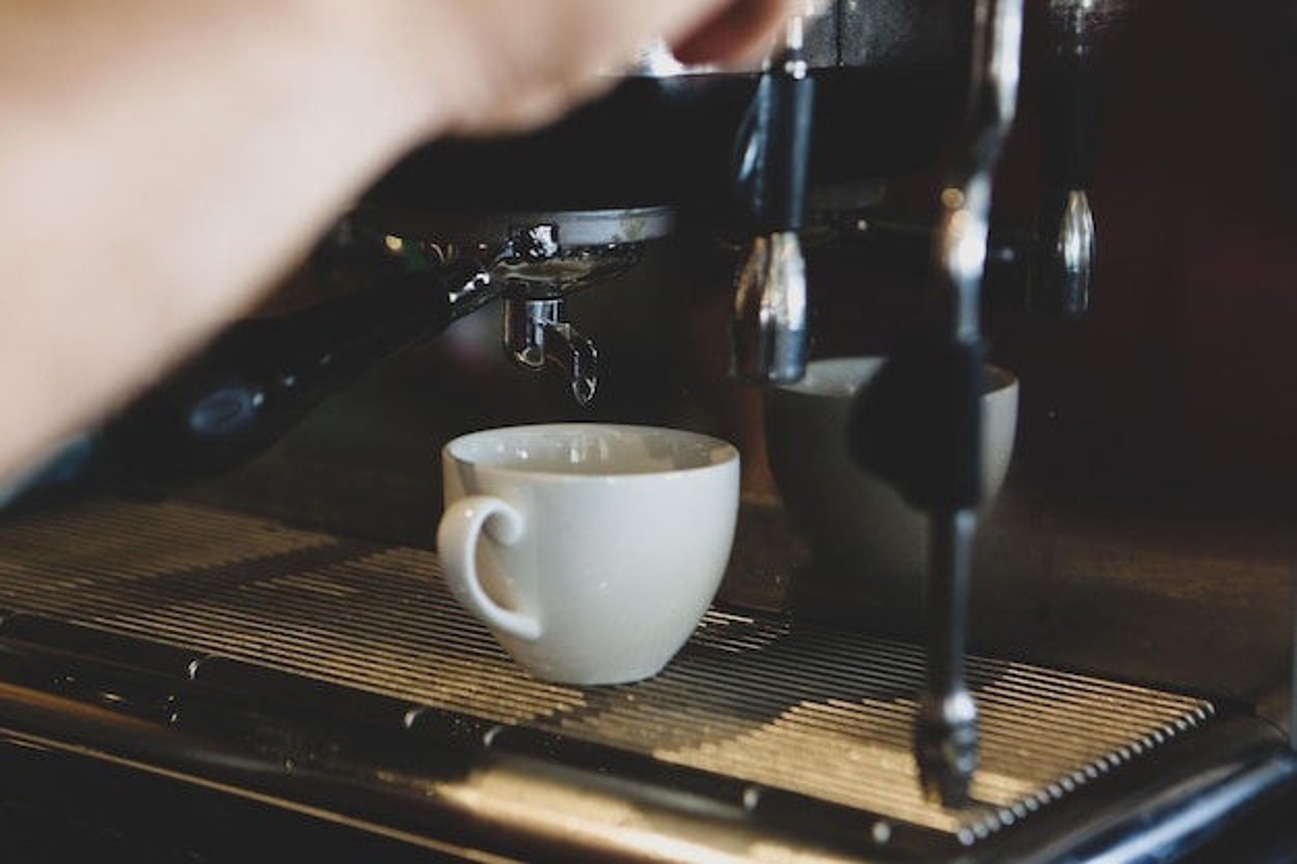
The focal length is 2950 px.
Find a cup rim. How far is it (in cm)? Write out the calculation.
Position in the image: (690, 438)
Edges: (442, 448), (738, 452)
Apparent size = √((738 - 442)² + (452 - 448)²) = 296 px
True size ≈ 8.5 cm
Depth = focal length · true size / apparent size = 2950 · 8.5 / 296 = 84.7 cm
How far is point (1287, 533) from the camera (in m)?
0.80
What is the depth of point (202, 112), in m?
0.51
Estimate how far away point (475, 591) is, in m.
0.80
